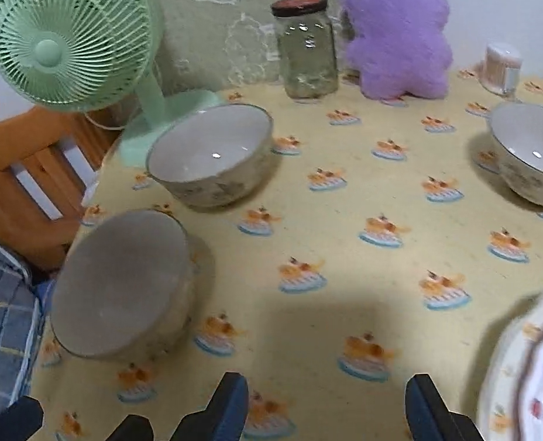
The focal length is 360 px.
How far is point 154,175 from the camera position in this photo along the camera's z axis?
0.321 metres

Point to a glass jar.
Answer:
[308, 48]

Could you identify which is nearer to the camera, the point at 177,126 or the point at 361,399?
the point at 361,399

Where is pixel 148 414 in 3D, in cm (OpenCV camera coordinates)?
(-10.1, 14.3, 23.9)

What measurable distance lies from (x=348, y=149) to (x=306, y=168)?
54 mm

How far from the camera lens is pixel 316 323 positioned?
10.27 inches

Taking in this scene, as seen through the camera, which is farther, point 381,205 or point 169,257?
point 381,205

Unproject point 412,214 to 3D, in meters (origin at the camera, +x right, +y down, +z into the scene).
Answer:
(0.127, -0.008, 0.312)

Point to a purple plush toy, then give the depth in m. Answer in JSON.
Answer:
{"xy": [399, 31], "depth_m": 0.389}

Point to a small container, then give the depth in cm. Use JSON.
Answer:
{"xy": [502, 66], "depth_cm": 40.4}

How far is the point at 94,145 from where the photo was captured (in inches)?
23.62

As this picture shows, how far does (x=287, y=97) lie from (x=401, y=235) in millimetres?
293

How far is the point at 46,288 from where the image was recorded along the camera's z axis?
802mm

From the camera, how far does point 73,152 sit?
0.643 meters

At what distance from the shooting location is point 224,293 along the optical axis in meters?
0.298

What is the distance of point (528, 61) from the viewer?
0.468 meters

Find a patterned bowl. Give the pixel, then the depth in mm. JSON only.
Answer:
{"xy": [212, 154], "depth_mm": 382}

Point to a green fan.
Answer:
(65, 31)

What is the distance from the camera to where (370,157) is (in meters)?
0.377

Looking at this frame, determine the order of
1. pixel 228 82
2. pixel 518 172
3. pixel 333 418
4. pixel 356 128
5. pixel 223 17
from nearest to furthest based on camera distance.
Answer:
pixel 333 418 → pixel 518 172 → pixel 356 128 → pixel 223 17 → pixel 228 82

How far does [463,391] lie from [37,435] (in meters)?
0.368

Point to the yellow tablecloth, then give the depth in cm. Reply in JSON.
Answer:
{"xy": [364, 300], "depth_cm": 26.4}

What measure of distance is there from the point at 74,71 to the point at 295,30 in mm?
261
